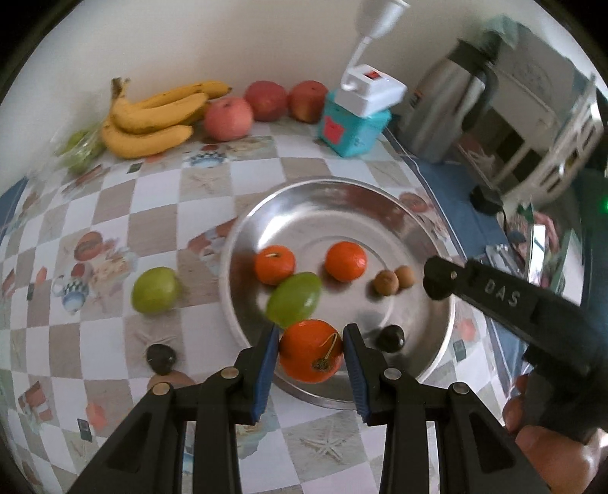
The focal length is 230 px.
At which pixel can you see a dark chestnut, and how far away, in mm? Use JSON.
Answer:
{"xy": [162, 357], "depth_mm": 152}

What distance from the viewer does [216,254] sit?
215 mm

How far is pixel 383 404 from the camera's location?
6.4 cm

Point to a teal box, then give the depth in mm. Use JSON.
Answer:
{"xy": [353, 129], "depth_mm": 268}

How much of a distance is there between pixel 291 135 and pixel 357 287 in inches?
9.93

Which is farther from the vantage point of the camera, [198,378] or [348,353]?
[198,378]

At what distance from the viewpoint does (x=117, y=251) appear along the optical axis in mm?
192

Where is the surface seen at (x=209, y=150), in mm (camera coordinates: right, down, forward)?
(-135, -161, 273)

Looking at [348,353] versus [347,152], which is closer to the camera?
[348,353]

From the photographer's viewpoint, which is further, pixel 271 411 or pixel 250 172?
pixel 250 172

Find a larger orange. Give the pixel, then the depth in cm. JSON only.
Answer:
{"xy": [310, 352], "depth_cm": 10.7}

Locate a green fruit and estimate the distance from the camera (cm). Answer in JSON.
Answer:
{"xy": [293, 300], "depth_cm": 18.1}

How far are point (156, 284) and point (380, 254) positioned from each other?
0.226 meters

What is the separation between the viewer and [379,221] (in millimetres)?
264

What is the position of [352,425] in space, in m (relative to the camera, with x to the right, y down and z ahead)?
(0.039, 0.140, 0.171)

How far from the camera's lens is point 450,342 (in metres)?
0.222

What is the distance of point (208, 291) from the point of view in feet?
0.655

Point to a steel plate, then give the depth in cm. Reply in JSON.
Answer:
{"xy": [380, 213], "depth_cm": 26.1}

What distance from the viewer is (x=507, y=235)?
1.174ft

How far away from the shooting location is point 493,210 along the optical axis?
13.35 inches

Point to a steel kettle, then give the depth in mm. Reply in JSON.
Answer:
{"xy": [448, 99], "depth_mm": 267}

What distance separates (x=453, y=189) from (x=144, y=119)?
51.5 centimetres

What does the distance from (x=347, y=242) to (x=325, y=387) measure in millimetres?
129
